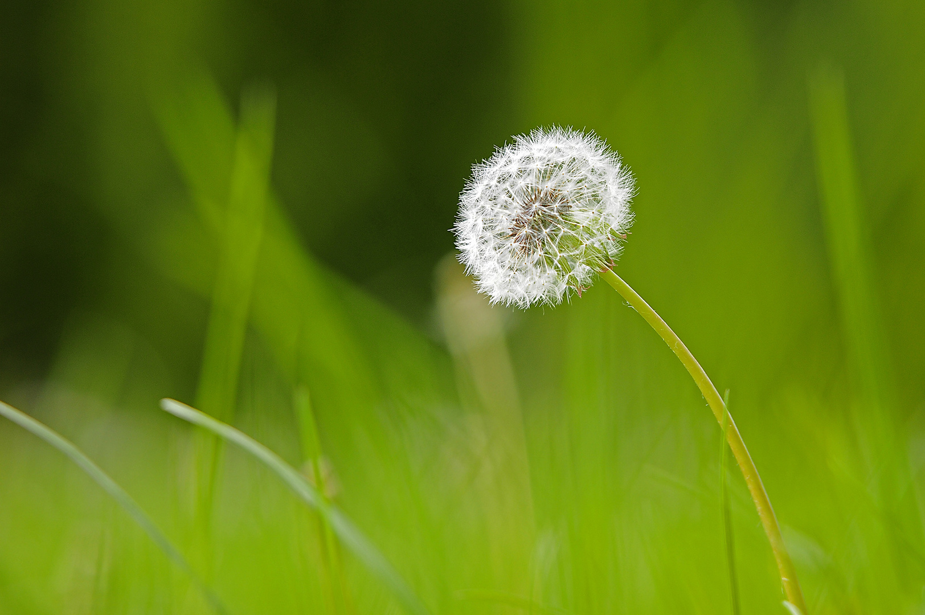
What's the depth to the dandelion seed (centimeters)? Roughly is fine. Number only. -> 18
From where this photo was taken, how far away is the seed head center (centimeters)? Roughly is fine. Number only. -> 18
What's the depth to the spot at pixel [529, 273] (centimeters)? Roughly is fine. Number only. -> 18
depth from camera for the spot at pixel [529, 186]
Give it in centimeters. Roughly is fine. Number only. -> 18
